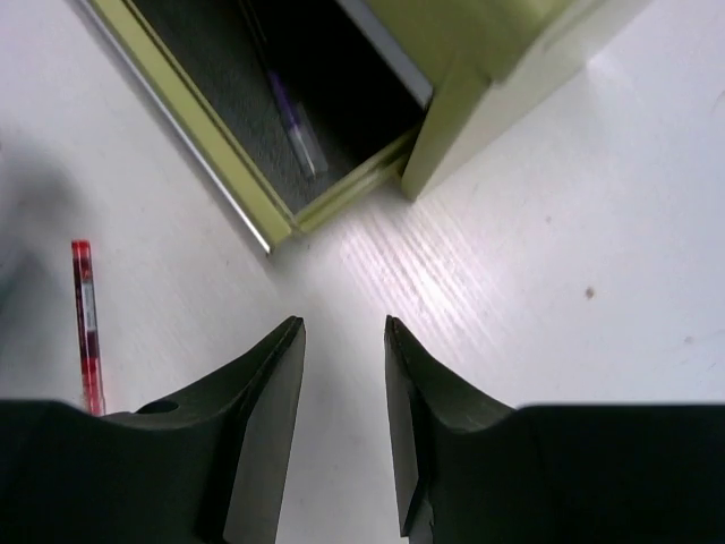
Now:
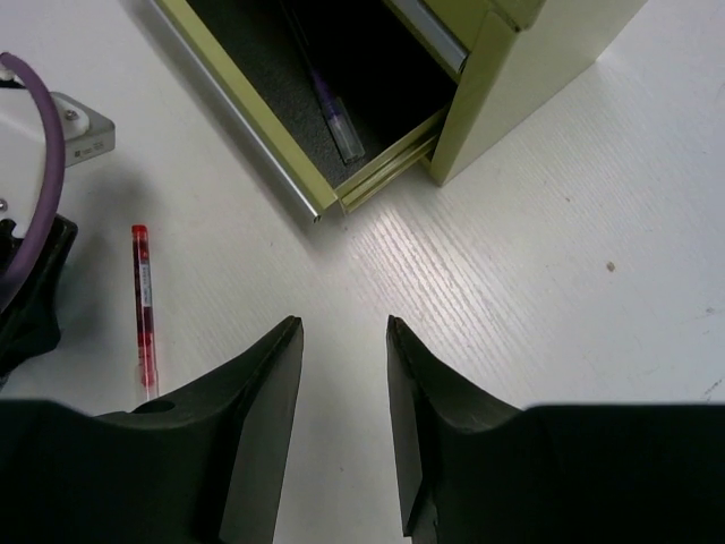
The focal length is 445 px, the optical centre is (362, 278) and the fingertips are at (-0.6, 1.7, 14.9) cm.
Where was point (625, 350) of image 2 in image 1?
[600, 380]
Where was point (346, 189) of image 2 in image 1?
[306, 214]
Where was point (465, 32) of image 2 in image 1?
[431, 70]
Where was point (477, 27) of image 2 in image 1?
[444, 68]
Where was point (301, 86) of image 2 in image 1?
[259, 87]
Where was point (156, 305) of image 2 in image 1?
[102, 328]
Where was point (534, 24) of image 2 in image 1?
[509, 78]
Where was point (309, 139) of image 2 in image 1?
[267, 151]
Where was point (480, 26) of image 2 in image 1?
[448, 67]
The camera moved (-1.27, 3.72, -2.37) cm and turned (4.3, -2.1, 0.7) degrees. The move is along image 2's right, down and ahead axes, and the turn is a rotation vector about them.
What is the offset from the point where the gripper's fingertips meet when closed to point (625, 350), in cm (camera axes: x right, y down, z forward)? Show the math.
Same point in image 1: (600, 380)
Lens distortion: small
With the camera's turn undone = (600, 380) rotated by (-4.3, 2.1, -0.7) degrees = (628, 415)
Shift in y = 415 - 350 = 65 px
Pixels from centre = 415 - 278 = 137 px
Depth = (focal length * move down - pixels from centre * move ahead) / shift = (445 * 3.72 - 137 * (-2.37)) / 65 = (1655.4 - (-324.69)) / 65 = 1980.09 / 65 = 30.5 cm
Right of the camera ≈ 18.2 cm
Down from the camera ≈ 5.0 cm
Offset = (right, down, depth) - fingertips = (18.2, 5.0, 30.5) - (-0.6, 1.7, 14.9) = (18.8, 3.3, 15.6) cm
Between the fingers? no
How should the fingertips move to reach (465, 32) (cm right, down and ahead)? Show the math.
Same point in image 1: (431, 70)
Lens distortion: small
With the camera's turn undone = (431, 70) rotated by (-4.3, 2.1, -0.7) degrees = (443, 107)
Shift in y = 107 - 32 = 75 px
Pixels from centre = 107 - 278 = -171 px
Depth = (focal length * move down - pixels from centre * move ahead) / shift = (445 * 3.72 - (-171) * (-2.37)) / 75 = (1655.4 - 405.27) / 75 = 1250.13 / 75 = 16.7 cm
Right of the camera = (x - centre x) * depth / focal length = (465 - 362) * 16.7 / 445 = 3.9 cm
Down from the camera = (y - centre y) * depth / focal length = (32 - 278) * 16.7 / 445 = -9.2 cm
Offset = (right, down, depth) - fingertips = (3.9, -9.2, 16.7) - (-0.6, 1.7, 14.9) = (4.5, -10.9, 1.8) cm
Between the fingers? no
